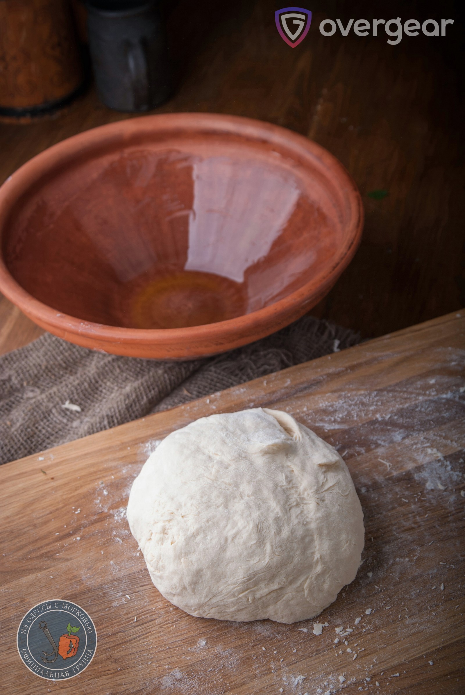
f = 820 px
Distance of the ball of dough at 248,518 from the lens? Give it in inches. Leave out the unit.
23.7
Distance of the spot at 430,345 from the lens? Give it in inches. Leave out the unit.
30.8
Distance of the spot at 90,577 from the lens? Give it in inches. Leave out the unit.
25.2
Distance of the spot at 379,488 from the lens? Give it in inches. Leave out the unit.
27.1
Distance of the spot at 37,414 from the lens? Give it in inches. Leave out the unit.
31.9
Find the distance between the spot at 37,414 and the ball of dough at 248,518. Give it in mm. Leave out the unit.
297
